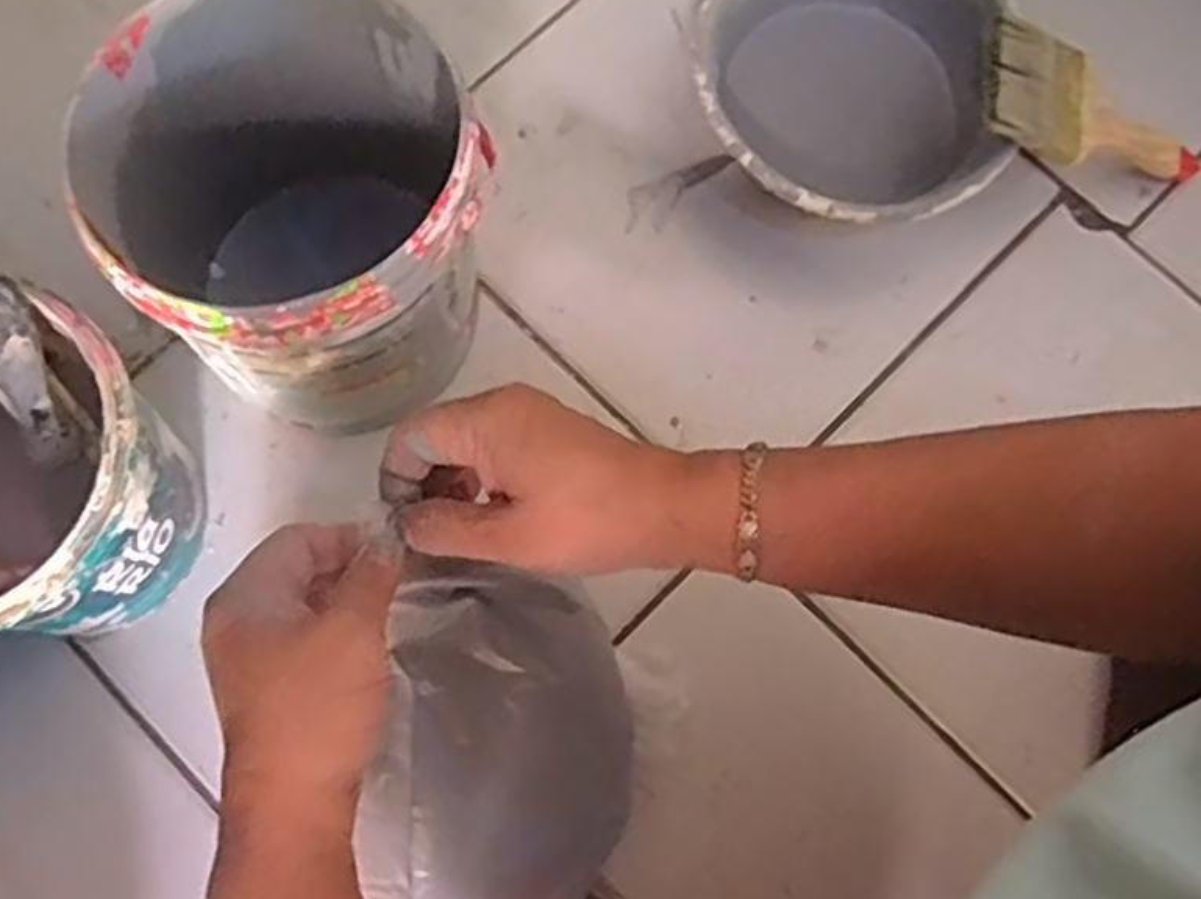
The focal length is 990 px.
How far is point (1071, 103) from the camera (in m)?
0.59
